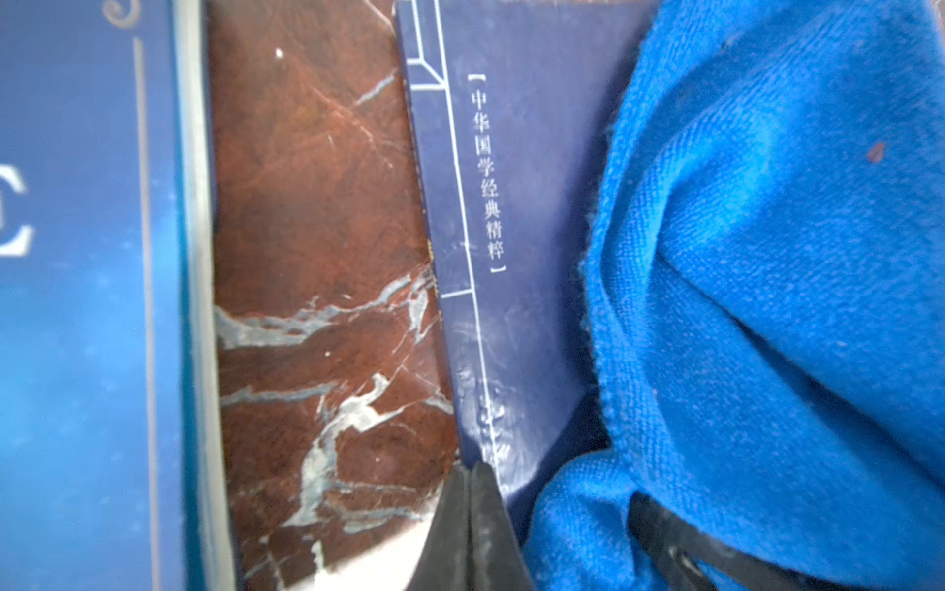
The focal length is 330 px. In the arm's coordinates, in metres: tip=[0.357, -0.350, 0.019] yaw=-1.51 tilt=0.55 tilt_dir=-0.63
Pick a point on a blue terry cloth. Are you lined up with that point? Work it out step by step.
Blue terry cloth: pixel (768, 256)
Where the gripper would land: (460, 463)
Offset right in the image: about 0.073 m
Offset up in the image: about 0.060 m
Image right, in the arm's axes = (cos(yaw), sin(yaw)) = (cos(-1.51), sin(-1.51)) = (0.061, -0.998)
Image up, in the arm's axes = (-sin(yaw), cos(yaw)) = (0.998, 0.061)
Move = offset right * image right + offset up * image up = 0.073 * (0.061, -0.998) + 0.060 * (0.998, 0.061) = (0.064, -0.069) m
Target = tip + move = (0.357, -0.350) + (0.064, -0.069) = (0.421, -0.419) m
Length of the move = sqrt(0.064^2 + (-0.069)^2) = 0.094 m
Lined up (within 0.02 m)? 0.094 >= 0.02, so no
